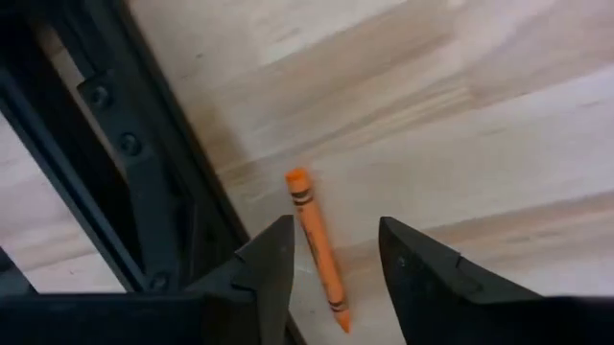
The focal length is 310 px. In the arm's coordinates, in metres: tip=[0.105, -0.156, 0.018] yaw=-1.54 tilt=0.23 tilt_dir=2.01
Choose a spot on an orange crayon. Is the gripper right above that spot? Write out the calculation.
Orange crayon: pixel (317, 245)
Going straight down, the gripper lands at: (347, 191)
Gap right in the image ≈ -0.012 m
Gap up in the image ≈ -0.027 m
Image right, in the arm's axes = (cos(yaw), sin(yaw)) = (cos(-1.54), sin(-1.54)) = (0.031, -1.000)
Image up, in the arm's axes = (-sin(yaw), cos(yaw)) = (1.000, 0.031)
Move = gap right × image right + gap up × image up = -0.012 × (0.031, -1.000) + (-0.027) × (1.000, 0.031) = (-0.027, 0.011) m
Target = tip + move = (0.105, -0.156) + (-0.027, 0.011) = (0.078, -0.145) m
Length of the move = √((-0.027)² + 0.011²) = 0.029 m
Lined up (within 0.02 m)? 0.029 ≥ 0.02, so no
